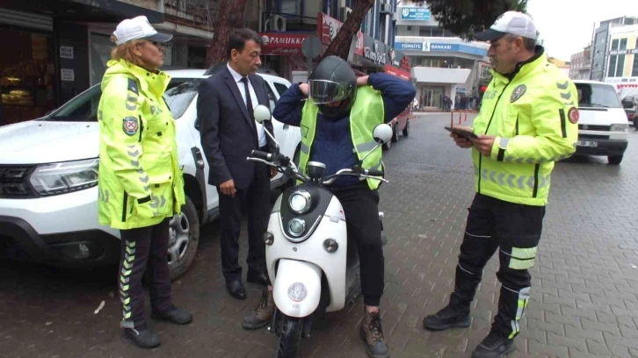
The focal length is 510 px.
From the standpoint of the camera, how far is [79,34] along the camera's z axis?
11.2m

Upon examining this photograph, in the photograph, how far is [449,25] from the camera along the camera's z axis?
18391mm

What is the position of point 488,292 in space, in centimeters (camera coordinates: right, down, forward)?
(142, 96, 429)

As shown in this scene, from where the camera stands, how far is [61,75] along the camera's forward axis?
36.0 ft

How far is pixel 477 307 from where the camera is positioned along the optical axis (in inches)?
157

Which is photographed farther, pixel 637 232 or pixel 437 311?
pixel 637 232

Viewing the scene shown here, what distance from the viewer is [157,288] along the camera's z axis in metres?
3.53

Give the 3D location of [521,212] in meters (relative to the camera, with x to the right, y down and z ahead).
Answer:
(1.19, 0.20, 3.01)

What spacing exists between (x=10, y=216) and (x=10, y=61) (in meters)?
8.18

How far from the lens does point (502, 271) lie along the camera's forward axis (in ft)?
10.3

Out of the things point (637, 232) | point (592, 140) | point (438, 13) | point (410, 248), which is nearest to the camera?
point (410, 248)

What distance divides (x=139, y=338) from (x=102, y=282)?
1.13m

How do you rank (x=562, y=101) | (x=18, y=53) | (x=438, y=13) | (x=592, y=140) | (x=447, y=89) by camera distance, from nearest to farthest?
1. (x=562, y=101)
2. (x=18, y=53)
3. (x=592, y=140)
4. (x=438, y=13)
5. (x=447, y=89)

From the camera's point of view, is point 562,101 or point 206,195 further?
point 206,195

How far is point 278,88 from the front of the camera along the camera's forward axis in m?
6.76

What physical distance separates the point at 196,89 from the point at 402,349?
3112 millimetres

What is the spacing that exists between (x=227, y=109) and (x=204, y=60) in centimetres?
1438

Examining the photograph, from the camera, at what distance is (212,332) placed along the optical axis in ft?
11.4

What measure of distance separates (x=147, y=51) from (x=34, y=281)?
7.54 feet

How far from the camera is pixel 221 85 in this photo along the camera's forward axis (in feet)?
12.2

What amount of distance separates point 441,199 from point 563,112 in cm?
531

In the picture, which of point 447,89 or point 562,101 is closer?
point 562,101

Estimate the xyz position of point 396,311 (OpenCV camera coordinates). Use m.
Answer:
(0.59, 1.01, 3.89)
